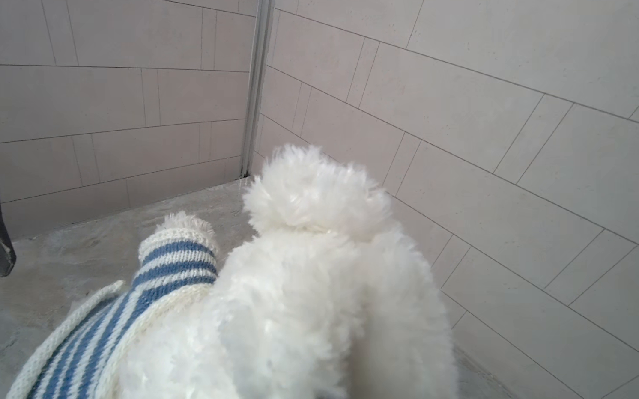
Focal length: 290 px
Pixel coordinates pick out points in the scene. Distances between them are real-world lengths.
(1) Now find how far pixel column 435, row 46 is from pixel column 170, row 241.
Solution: 568 mm
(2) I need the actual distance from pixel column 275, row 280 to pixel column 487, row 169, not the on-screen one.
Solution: 568 mm
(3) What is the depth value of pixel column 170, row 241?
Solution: 165 mm
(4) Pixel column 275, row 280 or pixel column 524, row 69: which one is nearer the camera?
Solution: pixel column 275, row 280
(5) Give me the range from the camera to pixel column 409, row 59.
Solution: 594 mm
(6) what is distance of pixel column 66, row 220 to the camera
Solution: 630 mm
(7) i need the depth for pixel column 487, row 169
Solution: 556 mm
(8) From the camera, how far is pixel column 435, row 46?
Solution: 561 mm
